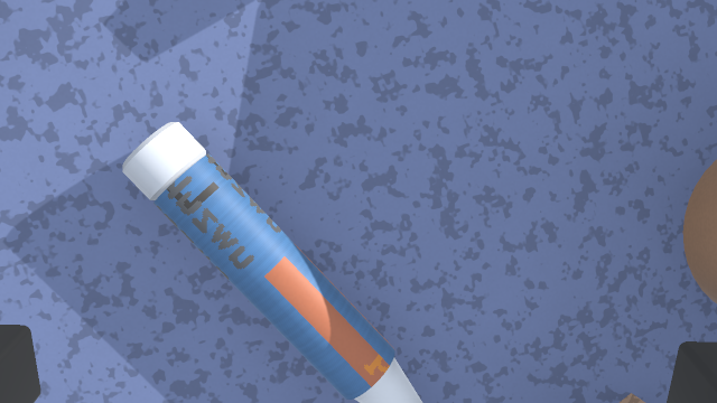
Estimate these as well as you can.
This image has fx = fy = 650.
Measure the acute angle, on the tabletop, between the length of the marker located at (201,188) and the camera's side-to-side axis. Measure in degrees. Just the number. 47
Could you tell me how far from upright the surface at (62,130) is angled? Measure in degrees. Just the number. 90
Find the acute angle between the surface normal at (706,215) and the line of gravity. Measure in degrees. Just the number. 83
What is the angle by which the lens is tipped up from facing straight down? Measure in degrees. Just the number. 8
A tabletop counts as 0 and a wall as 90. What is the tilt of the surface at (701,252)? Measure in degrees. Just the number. 83
